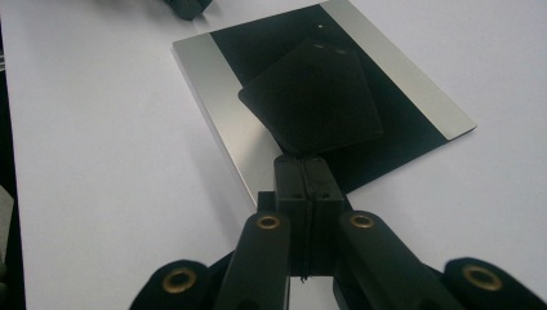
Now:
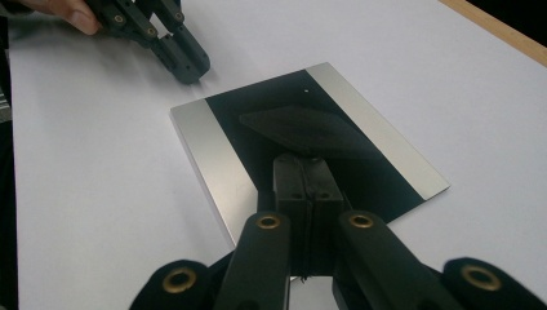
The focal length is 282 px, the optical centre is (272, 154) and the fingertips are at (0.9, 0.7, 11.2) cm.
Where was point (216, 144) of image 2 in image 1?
[223, 82]
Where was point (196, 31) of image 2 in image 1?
out of view
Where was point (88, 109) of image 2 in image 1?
[82, 44]
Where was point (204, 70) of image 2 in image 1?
[206, 3]
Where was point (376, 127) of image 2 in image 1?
[396, 65]
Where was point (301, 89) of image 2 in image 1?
[314, 24]
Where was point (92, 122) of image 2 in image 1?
[87, 57]
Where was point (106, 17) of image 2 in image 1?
out of view
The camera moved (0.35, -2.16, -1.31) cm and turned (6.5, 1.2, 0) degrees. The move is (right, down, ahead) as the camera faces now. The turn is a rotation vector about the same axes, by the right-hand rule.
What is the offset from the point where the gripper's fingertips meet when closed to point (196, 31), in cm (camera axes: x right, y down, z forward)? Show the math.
Same point in image 1: out of view, so can't triangulate
Depth ≈ 29.8 cm
Right of the camera = (x − centre x) × depth / focal length = (196 − 272) × 29.8 / 282 = -8.0 cm
Down from the camera = (y − centre y) × depth / focal length = (31 − 154) × 29.8 / 282 = -13.0 cm
From the fingertips = (right, down, depth) − fingertips = (-8.0, -13.0, 29.8) − (0.9, 0.7, 11.2) = (-8.9, -13.7, 18.6) cm
Between the fingers? no
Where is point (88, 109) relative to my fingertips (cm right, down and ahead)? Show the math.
Same point in image 1: (82, 44)
Lens distortion: small
With the camera's turn undone = (82, 44) rotated by (-6.5, -1.2, 0) degrees = (81, 78)
Shift in y = 78 − 109 = -31 px
Pixels from centre = 78 − 154 = -76 px
Depth = (focal length × move down − pixels from centre × move ahead) / shift = (282 × (-2.16) − (-76) × (-1.31)) / (-31) = (-609.12 − 99.56) / (-31) = -708.68 / (-31) = 22.9 cm
Right of the camera ≈ -15.2 cm
Down from the camera ≈ -3.7 cm
From the fingertips = (right, down, depth) − fingertips = (-15.2, -3.7, 22.9) − (0.9, 0.7, 11.2) = (-16.1, -4.4, 11.7) cm
Between the fingers? no
